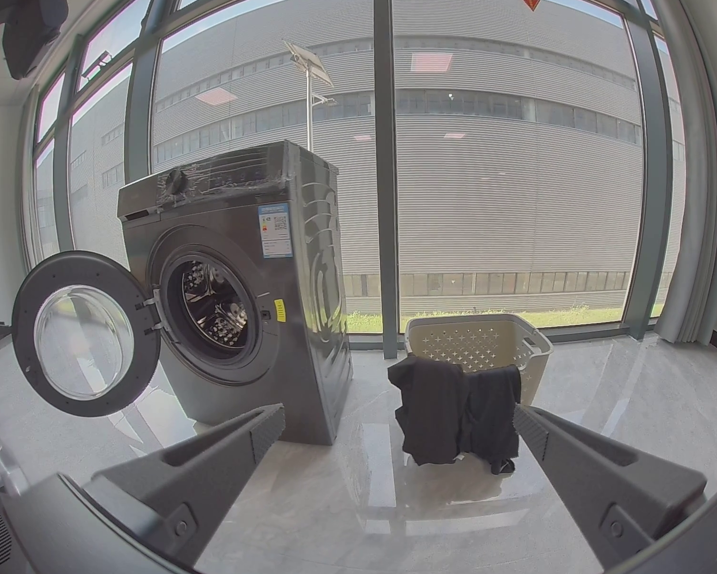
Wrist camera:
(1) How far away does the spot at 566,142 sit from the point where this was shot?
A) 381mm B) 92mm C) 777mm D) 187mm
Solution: C
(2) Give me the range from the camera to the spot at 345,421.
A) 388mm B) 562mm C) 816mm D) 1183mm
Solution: C
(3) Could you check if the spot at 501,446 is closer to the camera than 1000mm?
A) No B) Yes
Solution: B
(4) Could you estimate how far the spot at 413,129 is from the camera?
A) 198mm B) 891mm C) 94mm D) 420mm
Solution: B
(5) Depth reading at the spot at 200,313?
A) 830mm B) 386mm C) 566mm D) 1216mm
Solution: A
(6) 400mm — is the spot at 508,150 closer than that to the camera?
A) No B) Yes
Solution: A
